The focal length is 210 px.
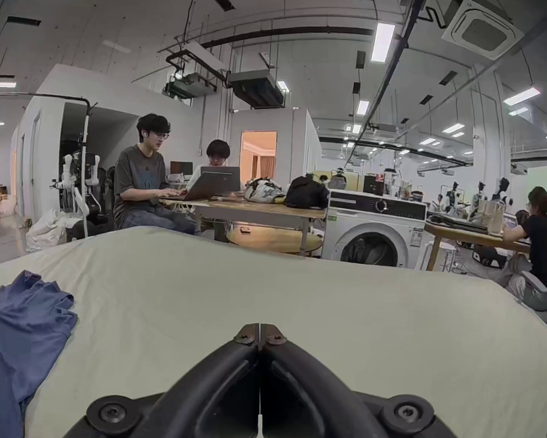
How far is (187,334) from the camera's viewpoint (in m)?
0.344

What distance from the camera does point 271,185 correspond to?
1.248m

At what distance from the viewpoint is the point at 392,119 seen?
6.986 m

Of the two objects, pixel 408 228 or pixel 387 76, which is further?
pixel 387 76

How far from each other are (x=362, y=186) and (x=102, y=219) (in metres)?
7.139

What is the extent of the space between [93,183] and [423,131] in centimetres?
994.6

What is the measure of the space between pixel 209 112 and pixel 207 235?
204.43 inches

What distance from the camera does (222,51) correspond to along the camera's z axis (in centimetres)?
483.0

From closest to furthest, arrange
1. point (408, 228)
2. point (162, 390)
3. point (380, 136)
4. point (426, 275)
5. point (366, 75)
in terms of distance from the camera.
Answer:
point (162, 390) → point (426, 275) → point (408, 228) → point (366, 75) → point (380, 136)

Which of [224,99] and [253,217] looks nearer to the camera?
[253,217]

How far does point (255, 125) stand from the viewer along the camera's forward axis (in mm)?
6001

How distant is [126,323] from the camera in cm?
32.7

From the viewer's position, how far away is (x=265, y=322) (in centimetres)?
42.1

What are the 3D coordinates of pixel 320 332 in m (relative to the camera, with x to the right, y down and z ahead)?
(0.103, 0.236, 0.401)

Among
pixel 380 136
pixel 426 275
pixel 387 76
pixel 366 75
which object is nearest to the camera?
pixel 426 275

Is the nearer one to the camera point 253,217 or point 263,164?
point 253,217

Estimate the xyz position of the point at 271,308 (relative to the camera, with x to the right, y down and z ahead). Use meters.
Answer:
(-0.002, 0.213, 0.482)

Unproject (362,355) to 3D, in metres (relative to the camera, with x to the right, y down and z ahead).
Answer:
(0.175, 0.254, 0.327)

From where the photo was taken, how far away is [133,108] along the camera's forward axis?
366.9 centimetres

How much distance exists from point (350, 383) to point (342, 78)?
336.76 inches

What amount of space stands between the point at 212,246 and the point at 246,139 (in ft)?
20.100

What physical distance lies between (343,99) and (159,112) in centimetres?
661.4

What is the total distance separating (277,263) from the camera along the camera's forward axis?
0.808 metres
